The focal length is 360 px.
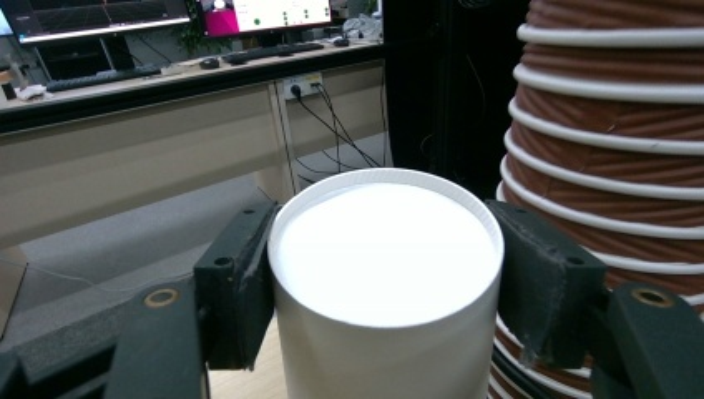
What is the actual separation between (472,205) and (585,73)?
6.3cm

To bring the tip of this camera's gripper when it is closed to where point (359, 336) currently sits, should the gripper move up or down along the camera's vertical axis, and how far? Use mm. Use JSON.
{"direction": "down", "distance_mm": 20}

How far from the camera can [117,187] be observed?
125.0 cm

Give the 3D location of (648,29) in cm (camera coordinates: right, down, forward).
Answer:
(8.4, -4.8, 10.0)

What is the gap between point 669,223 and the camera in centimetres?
11.2

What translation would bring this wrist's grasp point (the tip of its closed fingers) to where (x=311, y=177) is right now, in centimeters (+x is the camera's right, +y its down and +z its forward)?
(-22.6, -12.8, 189.3)

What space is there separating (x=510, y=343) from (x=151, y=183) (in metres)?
1.39

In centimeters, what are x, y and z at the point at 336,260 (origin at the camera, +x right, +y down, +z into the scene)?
(-0.3, 1.4, 8.3)

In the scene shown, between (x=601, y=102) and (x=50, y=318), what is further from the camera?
(x=50, y=318)

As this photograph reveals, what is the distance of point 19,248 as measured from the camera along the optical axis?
5.209ft

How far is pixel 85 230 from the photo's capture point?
183.9 centimetres

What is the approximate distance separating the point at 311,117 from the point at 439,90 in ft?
1.80

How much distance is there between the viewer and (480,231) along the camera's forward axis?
88 millimetres

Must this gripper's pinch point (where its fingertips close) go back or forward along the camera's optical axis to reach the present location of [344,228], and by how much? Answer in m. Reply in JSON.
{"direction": "back", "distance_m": 0.021}

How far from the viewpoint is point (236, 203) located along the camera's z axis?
6.453ft

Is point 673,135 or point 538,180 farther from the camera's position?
point 538,180

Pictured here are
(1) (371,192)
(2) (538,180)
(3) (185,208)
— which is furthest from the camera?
(3) (185,208)

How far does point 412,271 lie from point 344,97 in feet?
5.08

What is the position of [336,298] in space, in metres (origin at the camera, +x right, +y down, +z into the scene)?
(-0.003, 0.021, 0.074)

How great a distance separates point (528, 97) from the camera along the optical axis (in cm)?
13.4

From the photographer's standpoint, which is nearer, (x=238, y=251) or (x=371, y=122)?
(x=238, y=251)

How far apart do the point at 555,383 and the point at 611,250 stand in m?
0.07

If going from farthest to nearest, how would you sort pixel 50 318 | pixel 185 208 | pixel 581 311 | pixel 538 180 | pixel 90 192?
pixel 185 208, pixel 50 318, pixel 90 192, pixel 538 180, pixel 581 311

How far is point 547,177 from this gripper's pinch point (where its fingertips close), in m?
0.07

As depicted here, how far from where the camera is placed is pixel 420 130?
140.6 cm

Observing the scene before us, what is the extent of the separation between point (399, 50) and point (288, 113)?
0.52m

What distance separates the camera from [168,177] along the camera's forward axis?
1.32 metres
